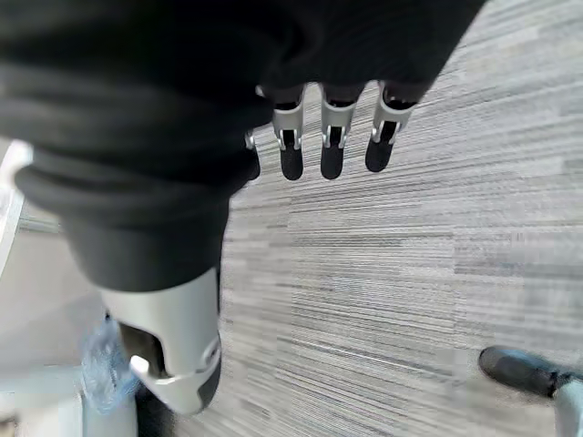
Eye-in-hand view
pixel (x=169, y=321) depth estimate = 7.2 cm
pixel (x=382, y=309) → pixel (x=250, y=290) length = 36.8 cm
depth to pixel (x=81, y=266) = 6.3 cm
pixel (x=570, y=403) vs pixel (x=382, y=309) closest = Pixel (x=570, y=403)
